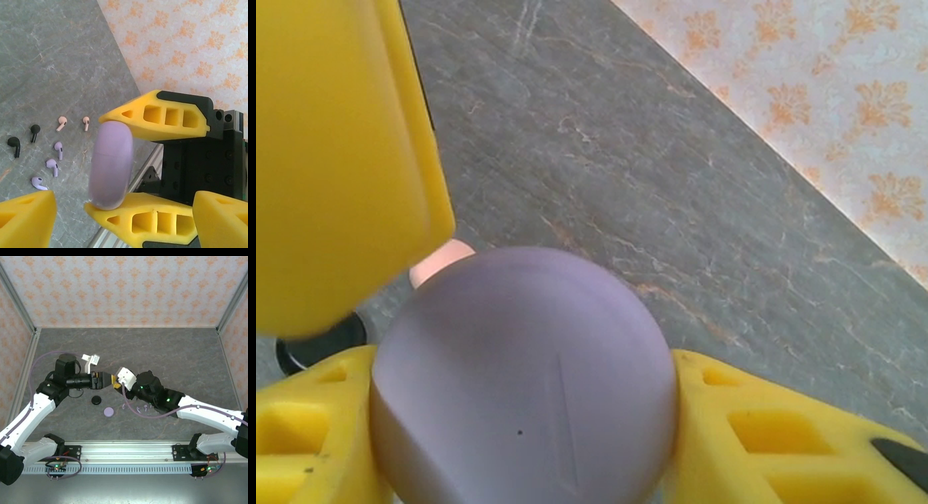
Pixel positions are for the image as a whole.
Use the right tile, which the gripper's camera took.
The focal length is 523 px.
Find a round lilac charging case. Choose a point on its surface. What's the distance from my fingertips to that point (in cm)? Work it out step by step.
Where the fingertips would meet: at (533, 381), depth ≈ 9.3 cm
Round lilac charging case: at (524, 383), depth ≈ 7.4 cm
Forward = object depth - fingertip depth = 7.4 - 9.3 = -1.9 cm
Right of the fingertips ≈ -0.1 cm
Down from the fingertips ≈ -0.7 cm
Straight-line distance = sqrt(forward^2 + right^2 + down^2) = sqrt((-1.9)^2 + (-0.1)^2 + (-0.7)^2) = 2.0 cm
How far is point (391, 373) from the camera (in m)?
0.076
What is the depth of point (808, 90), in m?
0.567
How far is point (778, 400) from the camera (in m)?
0.073
